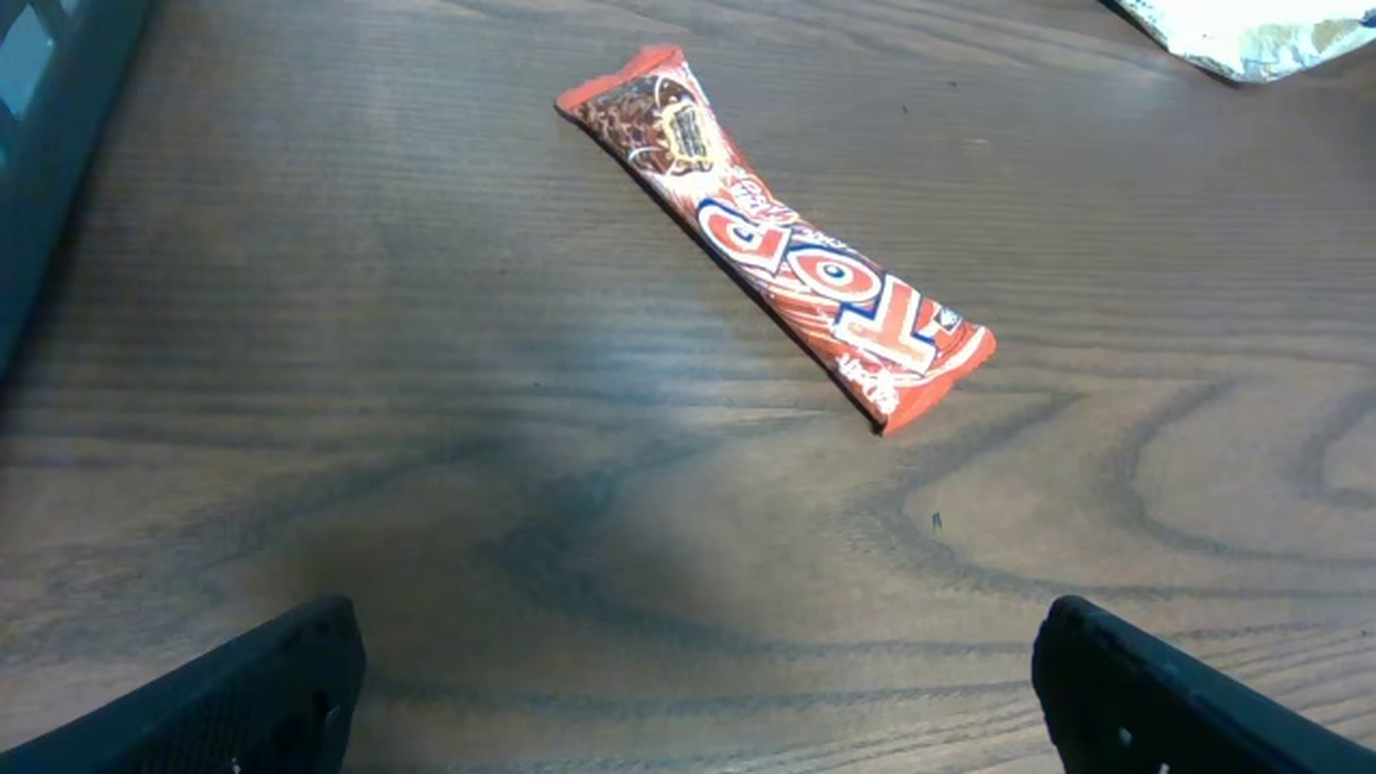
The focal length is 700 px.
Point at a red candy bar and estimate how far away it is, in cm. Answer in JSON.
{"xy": [895, 342], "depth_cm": 23.1}
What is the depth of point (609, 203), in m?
0.25
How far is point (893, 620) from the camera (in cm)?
21.2
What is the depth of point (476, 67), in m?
0.26
